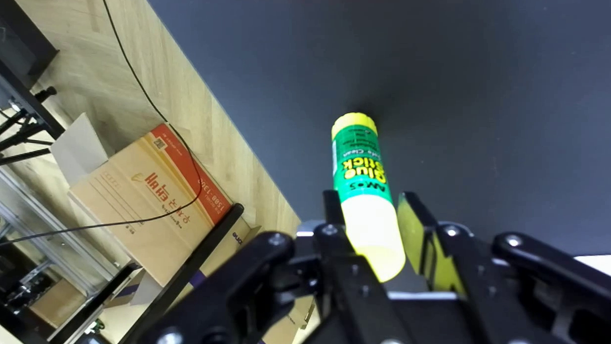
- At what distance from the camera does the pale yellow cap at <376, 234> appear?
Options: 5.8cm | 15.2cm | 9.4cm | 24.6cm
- 15.2cm
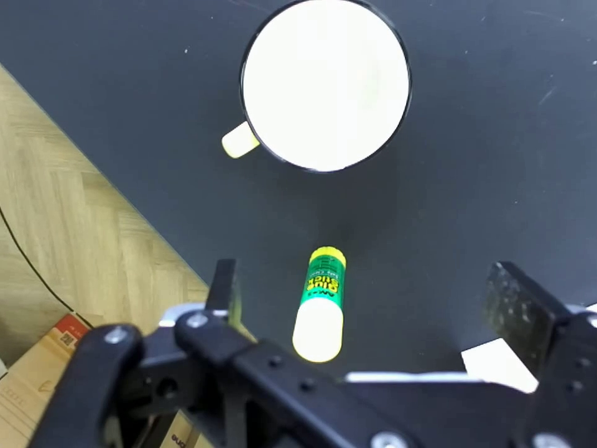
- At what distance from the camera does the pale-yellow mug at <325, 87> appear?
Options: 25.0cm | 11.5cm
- 25.0cm
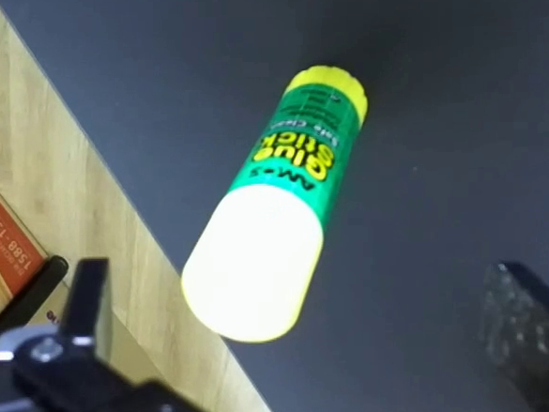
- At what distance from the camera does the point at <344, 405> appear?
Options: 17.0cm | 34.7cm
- 34.7cm
